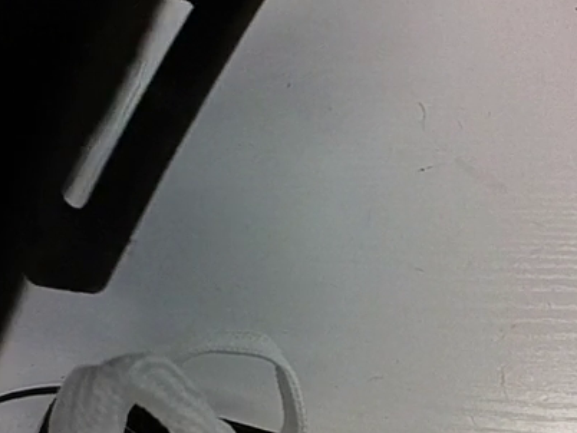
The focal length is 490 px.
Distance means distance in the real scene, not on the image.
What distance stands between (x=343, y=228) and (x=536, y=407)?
106 mm

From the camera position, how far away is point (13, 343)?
219 mm

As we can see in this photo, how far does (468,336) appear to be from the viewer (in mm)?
169

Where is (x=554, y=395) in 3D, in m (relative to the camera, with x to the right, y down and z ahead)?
(0.096, 0.062, 0.150)

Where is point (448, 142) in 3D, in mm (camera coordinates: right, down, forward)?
(73, -33, 213)

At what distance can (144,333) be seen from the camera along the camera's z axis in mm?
205

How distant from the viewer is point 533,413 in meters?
0.149

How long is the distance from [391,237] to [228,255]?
7.1 centimetres

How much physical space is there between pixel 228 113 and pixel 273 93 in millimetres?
26

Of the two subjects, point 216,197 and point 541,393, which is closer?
point 541,393

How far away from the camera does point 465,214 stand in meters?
0.194

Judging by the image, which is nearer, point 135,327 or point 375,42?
point 135,327

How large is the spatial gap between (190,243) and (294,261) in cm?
5.2

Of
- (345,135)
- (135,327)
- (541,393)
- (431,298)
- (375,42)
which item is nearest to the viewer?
(541,393)

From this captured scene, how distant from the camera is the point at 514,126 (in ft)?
0.682

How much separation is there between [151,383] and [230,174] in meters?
0.141

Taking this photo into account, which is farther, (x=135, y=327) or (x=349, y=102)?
(x=349, y=102)

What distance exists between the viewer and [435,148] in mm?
214

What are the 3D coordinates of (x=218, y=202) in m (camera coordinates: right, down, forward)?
(-0.033, -0.006, 0.230)

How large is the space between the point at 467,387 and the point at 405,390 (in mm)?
23

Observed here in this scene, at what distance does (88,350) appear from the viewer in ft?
0.679

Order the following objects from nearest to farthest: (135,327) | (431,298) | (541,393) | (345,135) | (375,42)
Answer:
(541,393)
(431,298)
(135,327)
(345,135)
(375,42)

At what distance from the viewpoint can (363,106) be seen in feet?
0.775
